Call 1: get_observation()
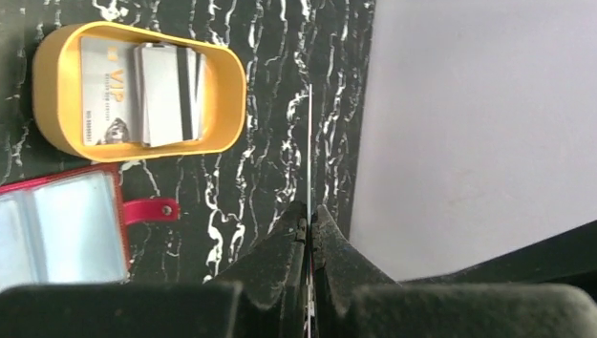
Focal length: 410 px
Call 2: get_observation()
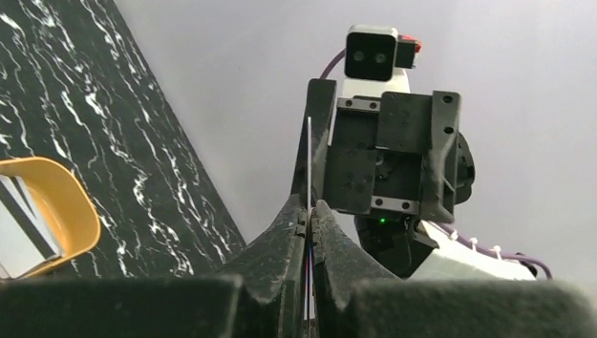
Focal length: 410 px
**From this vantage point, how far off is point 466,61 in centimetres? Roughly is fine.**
Around 73 cm.

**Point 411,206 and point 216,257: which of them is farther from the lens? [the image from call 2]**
My answer is point 216,257.

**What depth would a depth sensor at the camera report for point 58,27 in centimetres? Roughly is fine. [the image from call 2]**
Its depth is about 62 cm.

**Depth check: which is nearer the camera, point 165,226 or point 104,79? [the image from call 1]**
Point 104,79 is nearer.

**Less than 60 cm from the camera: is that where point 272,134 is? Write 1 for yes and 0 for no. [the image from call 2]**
0

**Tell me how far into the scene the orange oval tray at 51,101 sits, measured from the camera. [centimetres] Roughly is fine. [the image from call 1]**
Approximately 28 cm.

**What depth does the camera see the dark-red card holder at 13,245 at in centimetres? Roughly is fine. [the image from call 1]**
About 29 cm from the camera.

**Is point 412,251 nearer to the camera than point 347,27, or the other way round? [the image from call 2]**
Should be point 412,251.

